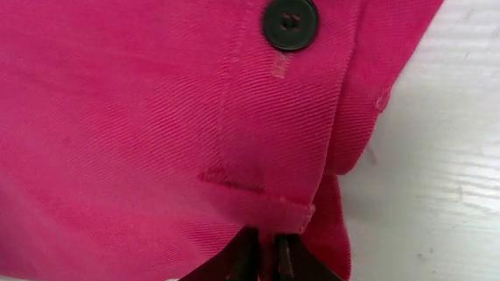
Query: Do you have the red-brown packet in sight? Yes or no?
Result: No
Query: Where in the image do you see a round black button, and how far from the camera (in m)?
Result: (290, 21), 0.119 meters
